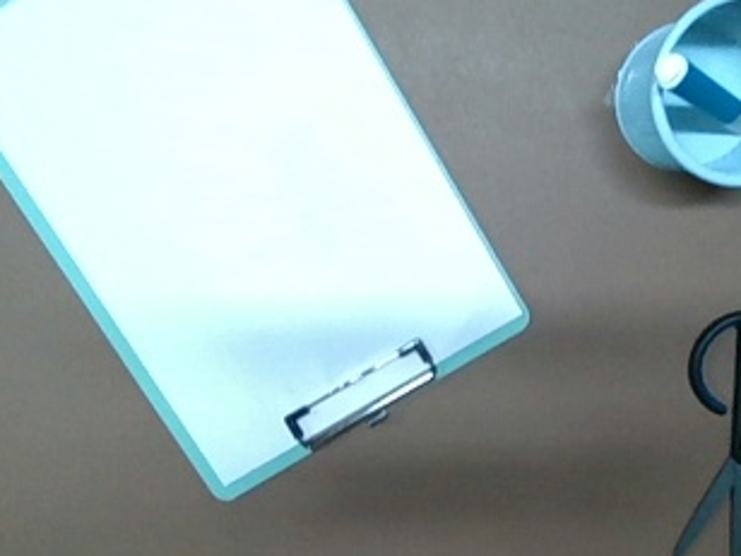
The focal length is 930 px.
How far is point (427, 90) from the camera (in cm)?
52.5
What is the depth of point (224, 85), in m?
0.523
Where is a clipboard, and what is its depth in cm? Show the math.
Location: (179, 99)
Edge pixels: (72, 285), (391, 78)
Span in pixels = √((391 - 72)² + (285 - 78)²) = 380 px
Actual span ≈ 22.1 cm
Depth = focal length × actual span / span in pixels = 930 × 22.1 / 380 = 54.1 cm
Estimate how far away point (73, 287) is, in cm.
54.7
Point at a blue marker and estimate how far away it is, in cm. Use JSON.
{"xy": [677, 75], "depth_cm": 41.9}
